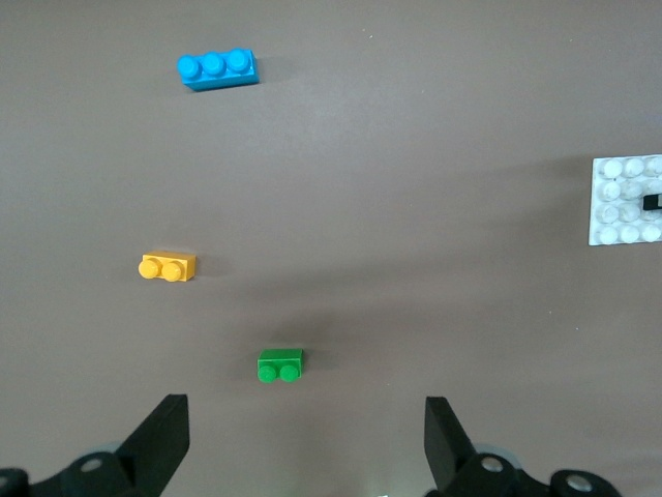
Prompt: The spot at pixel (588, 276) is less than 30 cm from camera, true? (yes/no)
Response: no

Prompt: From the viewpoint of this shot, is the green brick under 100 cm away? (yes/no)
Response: yes

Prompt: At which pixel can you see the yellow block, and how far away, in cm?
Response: (168, 267), 55 cm

